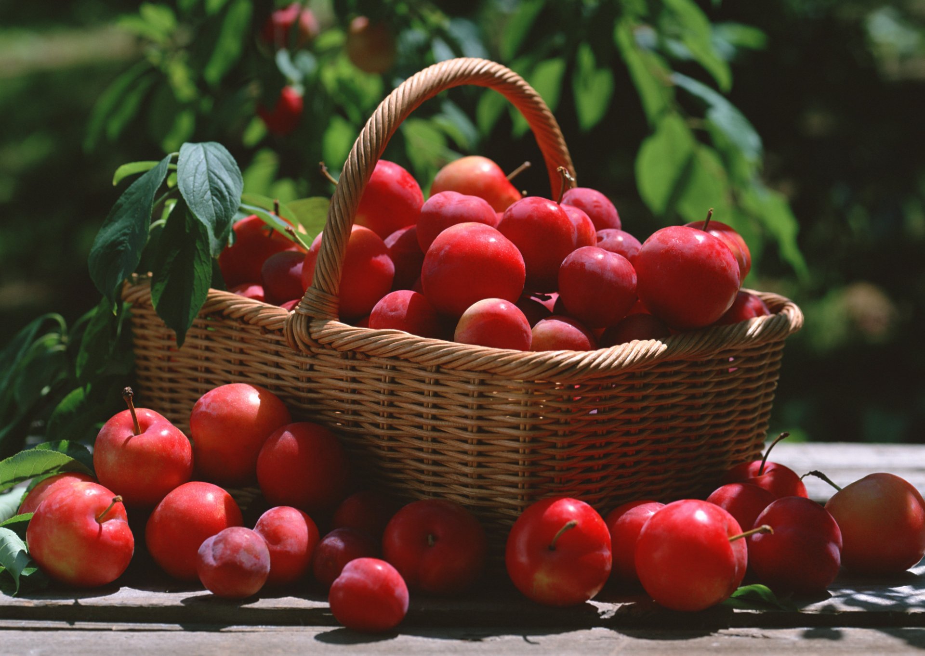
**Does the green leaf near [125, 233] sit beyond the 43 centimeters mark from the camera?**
Yes.

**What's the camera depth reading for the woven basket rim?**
It's about 56.3 centimeters away.

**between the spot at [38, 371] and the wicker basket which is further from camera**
The spot at [38, 371] is further.

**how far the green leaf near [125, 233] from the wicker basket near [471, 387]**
Around 19.1 centimeters, point to point.

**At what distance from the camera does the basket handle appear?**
The depth is 62.2 centimeters.

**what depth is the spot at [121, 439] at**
Approximately 59.7 centimeters.

